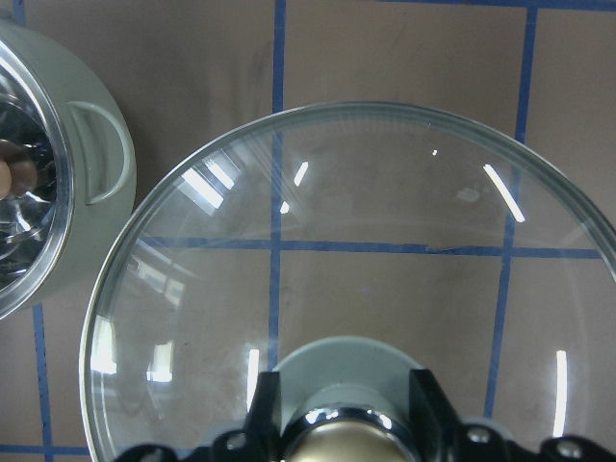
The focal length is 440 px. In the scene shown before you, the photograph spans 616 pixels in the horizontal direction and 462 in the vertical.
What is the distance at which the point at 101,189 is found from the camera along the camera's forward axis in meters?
0.329

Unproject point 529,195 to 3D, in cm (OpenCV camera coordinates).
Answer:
(9.0, -1.4, 18.6)

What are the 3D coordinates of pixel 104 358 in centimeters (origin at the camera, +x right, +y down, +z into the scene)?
(-9.4, 5.9, 19.9)

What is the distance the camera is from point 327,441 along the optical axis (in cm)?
12.5

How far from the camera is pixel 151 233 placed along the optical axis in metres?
0.202

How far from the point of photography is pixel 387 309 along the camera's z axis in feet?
1.499

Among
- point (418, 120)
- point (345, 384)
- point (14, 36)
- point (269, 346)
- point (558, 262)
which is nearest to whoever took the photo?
point (345, 384)

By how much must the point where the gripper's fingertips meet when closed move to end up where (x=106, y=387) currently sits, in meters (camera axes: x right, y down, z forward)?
(-0.104, 0.012, 0.041)

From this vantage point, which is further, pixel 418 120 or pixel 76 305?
pixel 76 305

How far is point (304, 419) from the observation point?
5.15 inches

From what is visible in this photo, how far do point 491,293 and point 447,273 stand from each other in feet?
0.161

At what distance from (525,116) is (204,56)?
31.1cm

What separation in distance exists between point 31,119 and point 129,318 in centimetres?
26.6

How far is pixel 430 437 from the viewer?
12.9 cm

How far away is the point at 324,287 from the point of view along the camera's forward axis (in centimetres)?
43.8

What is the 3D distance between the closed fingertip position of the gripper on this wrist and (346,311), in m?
0.287

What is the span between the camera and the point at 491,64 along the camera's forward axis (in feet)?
1.377

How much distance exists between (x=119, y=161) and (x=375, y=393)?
0.293m

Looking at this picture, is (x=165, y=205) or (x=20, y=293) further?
(x=20, y=293)

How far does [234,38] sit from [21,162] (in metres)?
0.216

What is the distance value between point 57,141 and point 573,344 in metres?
0.489

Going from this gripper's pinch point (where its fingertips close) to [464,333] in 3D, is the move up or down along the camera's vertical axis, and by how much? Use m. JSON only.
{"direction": "down", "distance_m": 0.049}

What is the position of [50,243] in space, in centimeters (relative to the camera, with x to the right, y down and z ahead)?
(-18.5, 1.1, 31.2)

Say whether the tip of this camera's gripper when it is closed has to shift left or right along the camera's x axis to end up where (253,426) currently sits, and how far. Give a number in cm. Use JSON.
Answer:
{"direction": "left", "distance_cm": 2.7}

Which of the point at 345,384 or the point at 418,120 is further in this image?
the point at 418,120

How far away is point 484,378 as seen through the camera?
462 mm

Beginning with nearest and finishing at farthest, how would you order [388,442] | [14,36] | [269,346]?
1. [388,442]
2. [14,36]
3. [269,346]
